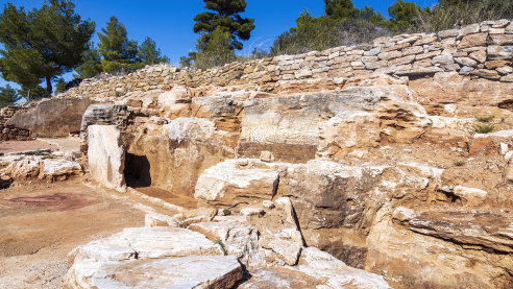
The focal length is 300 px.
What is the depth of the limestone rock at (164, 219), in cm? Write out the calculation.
Endpoints: (144, 220), (179, 221)
Actual size ≈ 32.6 cm
Size in pixels = √((179 - 144)² + (221 - 220)²) = 35 px
Distance from the camera = focal length × actual size / size in pixels = 300 × 32.6 / 35 = 279.4 cm
